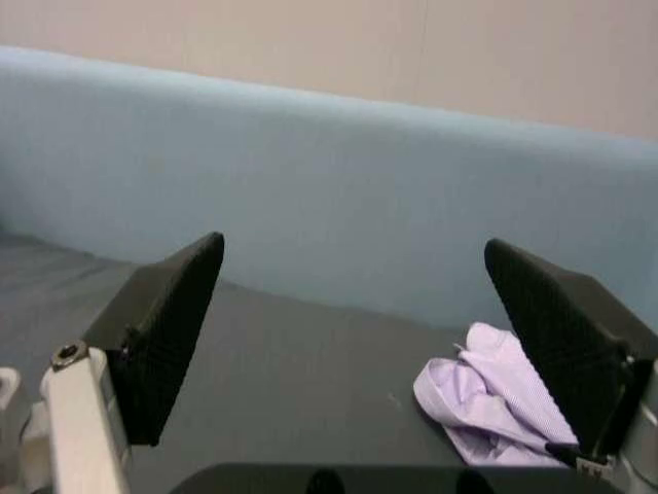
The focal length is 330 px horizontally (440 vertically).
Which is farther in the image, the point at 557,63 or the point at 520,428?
the point at 557,63

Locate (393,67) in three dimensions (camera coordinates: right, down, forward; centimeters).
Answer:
(14.4, -29.1, 71.0)

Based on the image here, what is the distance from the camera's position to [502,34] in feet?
2.182

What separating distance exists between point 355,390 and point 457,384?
6.06 inches

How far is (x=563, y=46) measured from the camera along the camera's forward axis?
65.7 cm

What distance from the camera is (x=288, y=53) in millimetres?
733

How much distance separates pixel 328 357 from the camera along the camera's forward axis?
594 millimetres

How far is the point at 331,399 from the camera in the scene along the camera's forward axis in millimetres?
517

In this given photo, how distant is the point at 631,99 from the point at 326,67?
2.030 ft

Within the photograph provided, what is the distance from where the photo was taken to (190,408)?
1.600 feet

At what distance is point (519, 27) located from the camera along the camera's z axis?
659mm

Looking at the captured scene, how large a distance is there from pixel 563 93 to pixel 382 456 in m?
0.647

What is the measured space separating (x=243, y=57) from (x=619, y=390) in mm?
798

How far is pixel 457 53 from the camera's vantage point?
684mm

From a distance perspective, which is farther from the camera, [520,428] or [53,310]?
[53,310]

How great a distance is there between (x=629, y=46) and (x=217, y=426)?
90.1 centimetres

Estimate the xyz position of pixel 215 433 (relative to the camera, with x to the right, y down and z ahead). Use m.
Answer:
(-0.152, 0.190, 0.459)

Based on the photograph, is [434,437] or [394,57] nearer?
[434,437]

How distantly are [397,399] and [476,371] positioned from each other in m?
0.124

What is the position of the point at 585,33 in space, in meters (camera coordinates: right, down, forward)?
(0.509, -0.317, 0.648)

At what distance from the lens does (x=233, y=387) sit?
20.74 inches
